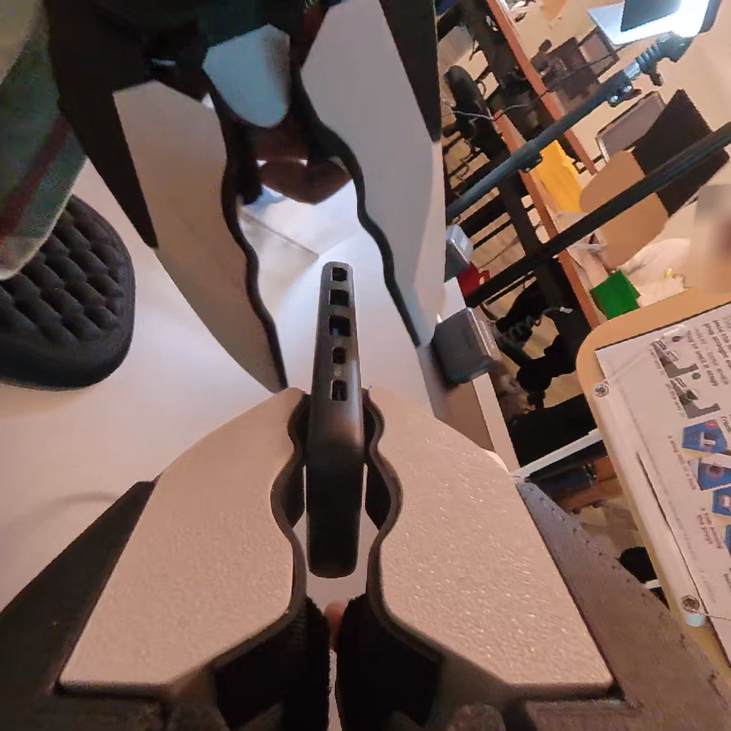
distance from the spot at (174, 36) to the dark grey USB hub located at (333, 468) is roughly 13.0 centimeters
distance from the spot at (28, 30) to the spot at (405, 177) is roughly 13.0 centimeters
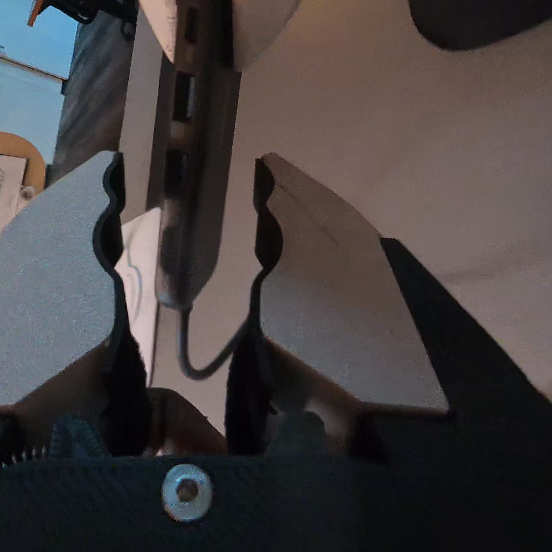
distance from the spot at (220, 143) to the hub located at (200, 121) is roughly 1.7 centimeters
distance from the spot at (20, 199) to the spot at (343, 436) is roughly 47.9 centimeters
